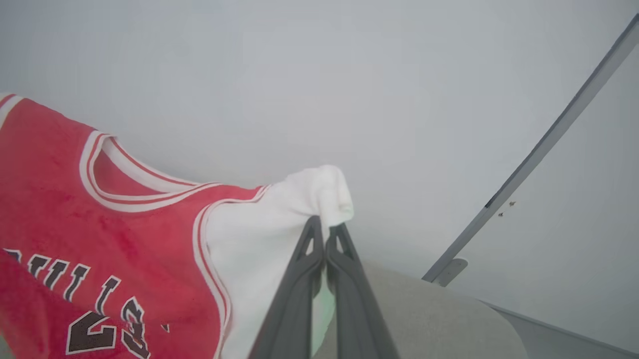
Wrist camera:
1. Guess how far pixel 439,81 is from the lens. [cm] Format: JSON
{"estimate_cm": 41.0}
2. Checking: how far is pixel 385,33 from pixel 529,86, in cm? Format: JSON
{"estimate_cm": 24.5}
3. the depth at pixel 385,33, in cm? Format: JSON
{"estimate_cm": 38.8}
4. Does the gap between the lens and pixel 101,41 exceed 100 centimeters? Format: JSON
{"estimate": false}
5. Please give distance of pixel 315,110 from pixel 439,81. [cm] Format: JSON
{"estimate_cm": 22.7}
